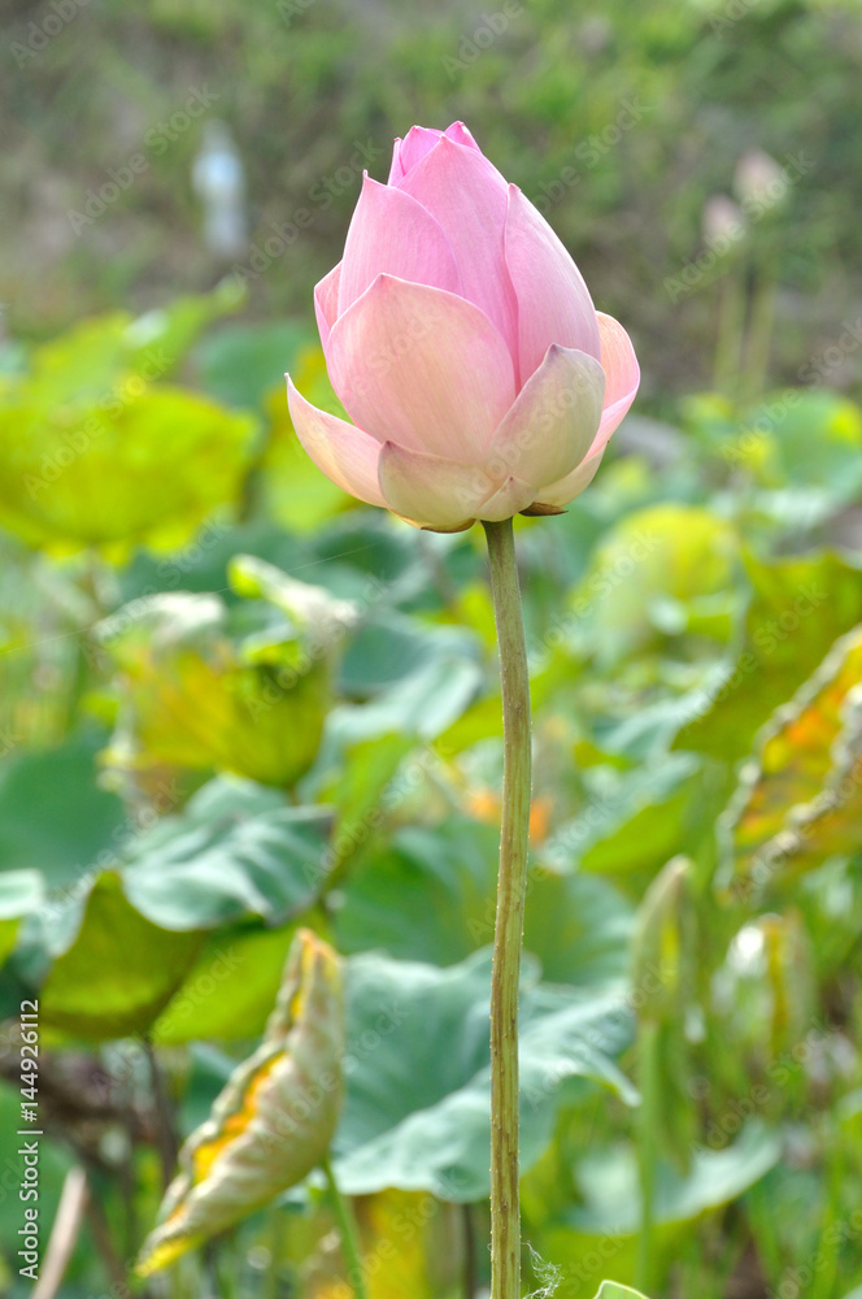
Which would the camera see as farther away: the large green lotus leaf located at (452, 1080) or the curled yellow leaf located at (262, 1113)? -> large green lotus leaf
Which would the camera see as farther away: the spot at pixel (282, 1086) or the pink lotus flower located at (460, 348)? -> spot at pixel (282, 1086)
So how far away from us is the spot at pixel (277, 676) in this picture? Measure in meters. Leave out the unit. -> 1.030
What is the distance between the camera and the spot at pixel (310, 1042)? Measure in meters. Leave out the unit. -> 0.714
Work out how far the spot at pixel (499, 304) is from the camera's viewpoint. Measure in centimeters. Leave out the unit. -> 55.6
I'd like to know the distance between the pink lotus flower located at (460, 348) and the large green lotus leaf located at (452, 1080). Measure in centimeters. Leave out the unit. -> 45.0
